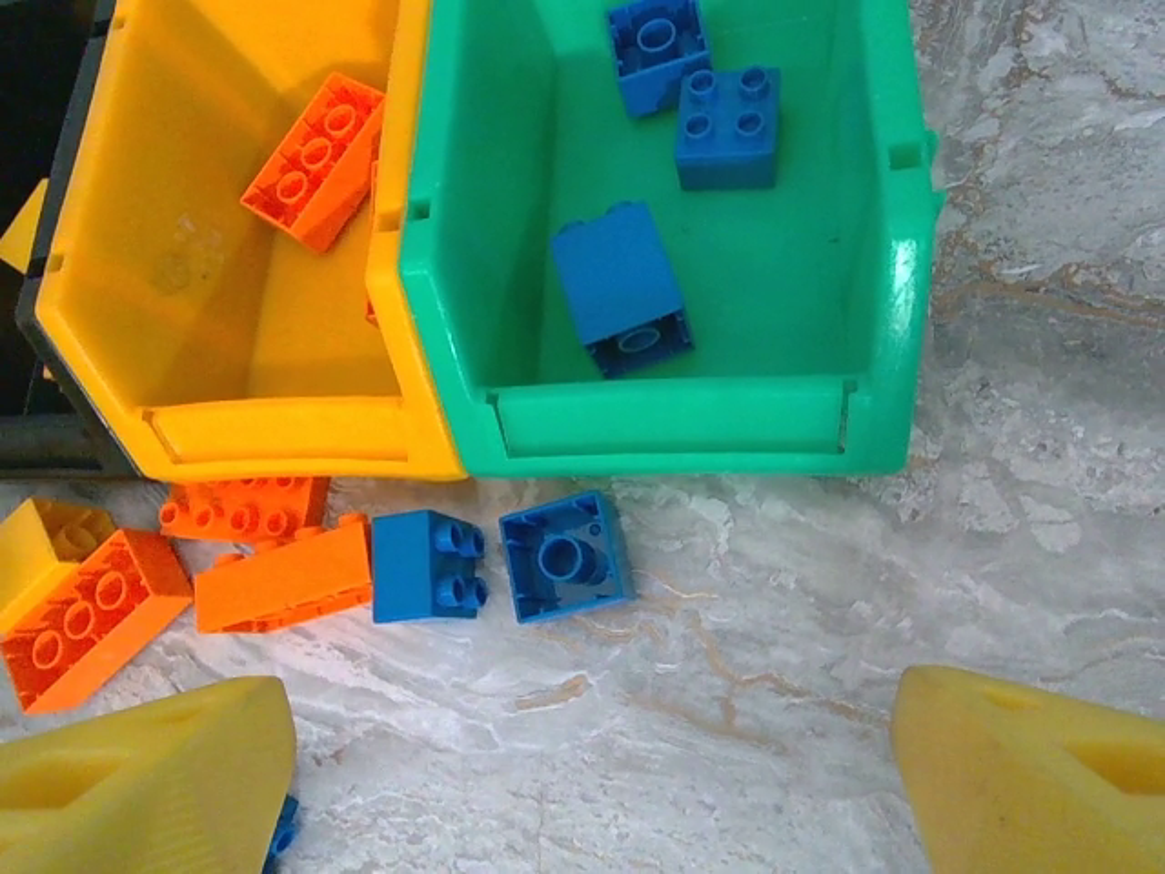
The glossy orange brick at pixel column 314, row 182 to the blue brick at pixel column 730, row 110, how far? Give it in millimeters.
about 158 mm

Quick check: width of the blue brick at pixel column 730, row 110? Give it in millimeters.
about 30 mm

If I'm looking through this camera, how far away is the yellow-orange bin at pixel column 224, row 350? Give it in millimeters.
about 266 mm

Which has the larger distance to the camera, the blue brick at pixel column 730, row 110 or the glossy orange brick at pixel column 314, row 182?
the glossy orange brick

